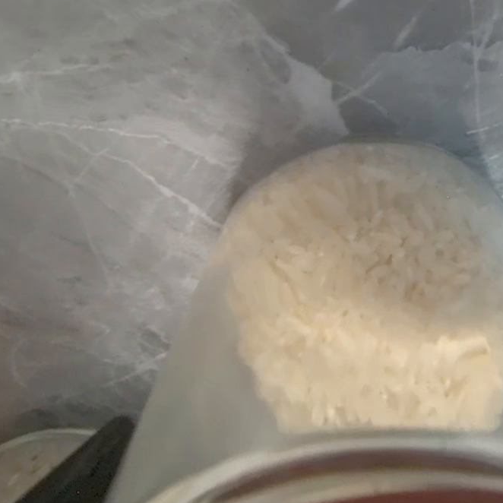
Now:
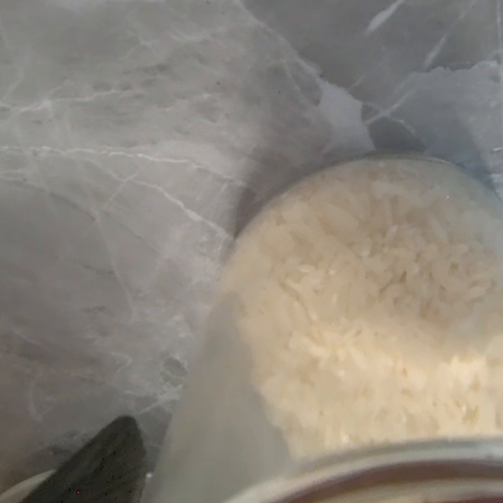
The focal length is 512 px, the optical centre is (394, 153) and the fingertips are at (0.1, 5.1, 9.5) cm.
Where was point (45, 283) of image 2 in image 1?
[23, 253]
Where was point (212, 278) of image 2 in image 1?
[185, 253]
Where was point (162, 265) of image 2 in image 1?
[136, 239]
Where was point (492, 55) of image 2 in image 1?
[465, 36]
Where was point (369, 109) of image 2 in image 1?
[339, 89]
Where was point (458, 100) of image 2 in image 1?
[430, 81]
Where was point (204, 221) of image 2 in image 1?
[175, 196]
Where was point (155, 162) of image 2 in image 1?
[126, 137]
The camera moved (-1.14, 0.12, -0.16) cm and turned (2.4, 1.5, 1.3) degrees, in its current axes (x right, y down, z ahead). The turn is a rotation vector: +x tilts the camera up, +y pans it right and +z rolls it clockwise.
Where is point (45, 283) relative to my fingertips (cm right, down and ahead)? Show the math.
In image 1: (23, 253)
Lens distortion: small
With the camera's turn undone = (23, 253) rotated by (-2.4, -1.5, -1.3) degrees = (1, 287)
Parallax in x = 1 − 45 = -44 px
Pixels from centre = 1 − 394 = -393 px
Depth = (focal length × move right − pixels from centre × move ahead) ÷ parallax = (512 × (-1.14) − (-393) × (-0.16)) ÷ (-44) = (-583.68 − 62.88) ÷ (-44) = -646.56 ÷ (-44) = 14.7 cm
Right of the camera ≈ -10.0 cm
Down from the camera ≈ 3.5 cm
Offset = (right, down, depth) − fingertips = (-10.0, 3.5, 14.7) − (0.1, 5.1, 9.5) = (-10.1, -1.6, 5.2) cm
Between the fingers? no
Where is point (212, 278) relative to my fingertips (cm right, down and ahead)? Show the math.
In image 1: (185, 253)
Lens distortion: small
With the camera's turn undone = (185, 253) rotated by (-2.4, -1.5, -1.3) degrees = (170, 282)
Parallax in x = 170 − 212 = -42 px
Pixels from centre = 170 − 394 = -224 px
Depth = (focal length × move right − pixels from centre × move ahead) ÷ parallax = (512 × (-1.14) − (-224) × (-0.16)) ÷ (-42) = (-583.68 − 35.84) ÷ (-42) = -619.52 ÷ (-42) = 14.8 cm
Right of the camera ≈ -5.3 cm
Down from the camera ≈ 3.4 cm
Offset = (right, down, depth) − fingertips = (-5.3, 3.4, 14.8) − (0.1, 5.1, 9.5) = (-5.4, -1.7, 5.3) cm
Between the fingers? no
